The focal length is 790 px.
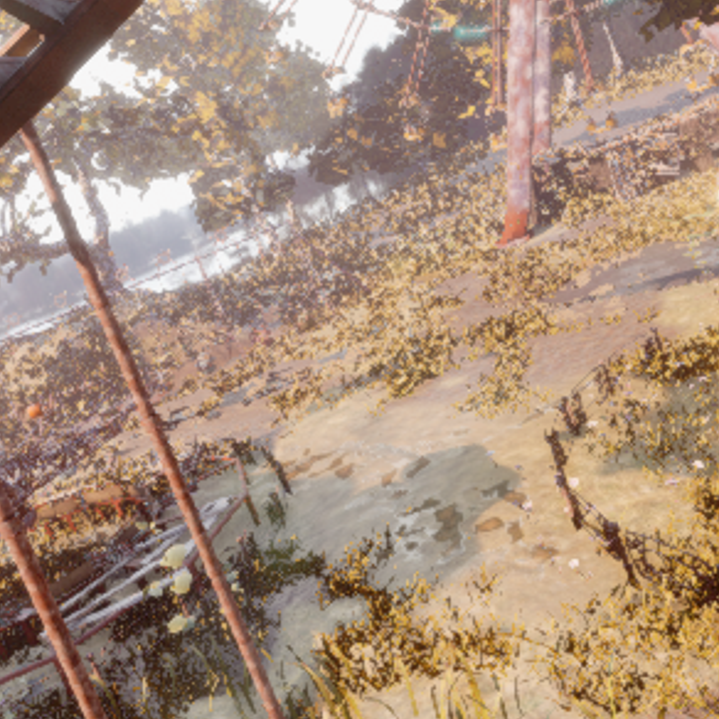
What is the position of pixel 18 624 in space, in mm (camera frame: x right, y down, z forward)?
(-7666, 5841, 17574)

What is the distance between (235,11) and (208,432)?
58122 millimetres

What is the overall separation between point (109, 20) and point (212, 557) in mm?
5606

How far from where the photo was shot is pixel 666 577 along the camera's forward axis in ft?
39.6

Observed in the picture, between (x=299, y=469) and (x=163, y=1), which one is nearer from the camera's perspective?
(x=299, y=469)

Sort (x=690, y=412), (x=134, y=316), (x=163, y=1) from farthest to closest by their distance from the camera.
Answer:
(x=163, y=1)
(x=134, y=316)
(x=690, y=412)

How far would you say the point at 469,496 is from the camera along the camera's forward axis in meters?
17.6

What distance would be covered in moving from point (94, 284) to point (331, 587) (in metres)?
9.44

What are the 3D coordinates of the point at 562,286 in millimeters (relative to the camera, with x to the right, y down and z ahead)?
(8380, -3215, 33948)

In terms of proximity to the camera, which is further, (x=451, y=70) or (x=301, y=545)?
(x=451, y=70)

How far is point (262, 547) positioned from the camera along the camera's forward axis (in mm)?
18935

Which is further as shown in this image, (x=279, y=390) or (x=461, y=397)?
(x=279, y=390)

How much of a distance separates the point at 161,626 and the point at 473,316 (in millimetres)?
20033

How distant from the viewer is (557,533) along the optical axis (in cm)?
1496

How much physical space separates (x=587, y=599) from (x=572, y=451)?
5608mm

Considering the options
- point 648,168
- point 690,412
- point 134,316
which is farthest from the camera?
point 134,316

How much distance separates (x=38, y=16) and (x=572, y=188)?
44127mm

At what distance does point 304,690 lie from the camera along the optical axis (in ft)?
40.2

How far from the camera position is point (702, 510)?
13501 mm

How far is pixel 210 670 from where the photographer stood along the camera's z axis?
14.7 meters

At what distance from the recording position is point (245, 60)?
7099cm

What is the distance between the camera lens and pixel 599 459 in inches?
669

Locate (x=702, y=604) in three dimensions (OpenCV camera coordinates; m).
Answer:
(4.58, 3.24, 11.59)
